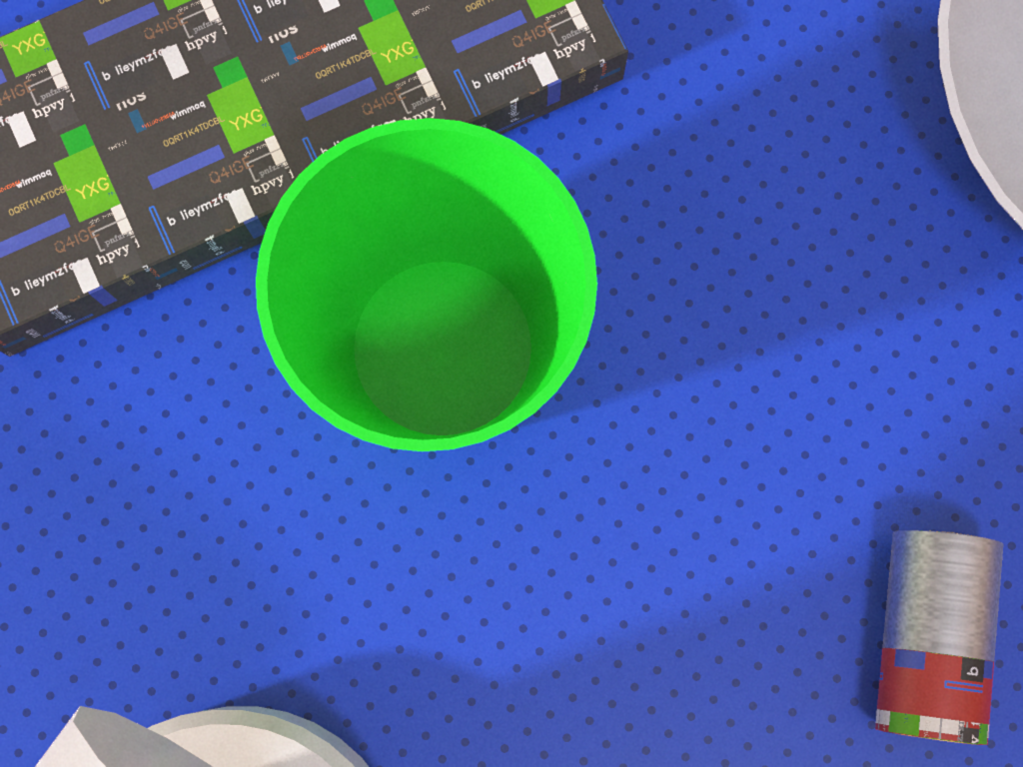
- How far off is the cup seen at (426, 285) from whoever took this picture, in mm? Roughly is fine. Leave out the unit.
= 509
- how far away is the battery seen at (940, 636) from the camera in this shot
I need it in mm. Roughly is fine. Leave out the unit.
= 461
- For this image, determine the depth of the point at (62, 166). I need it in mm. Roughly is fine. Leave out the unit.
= 492
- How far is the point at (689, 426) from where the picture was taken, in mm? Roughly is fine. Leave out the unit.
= 505
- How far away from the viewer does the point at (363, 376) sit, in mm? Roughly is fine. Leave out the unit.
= 504
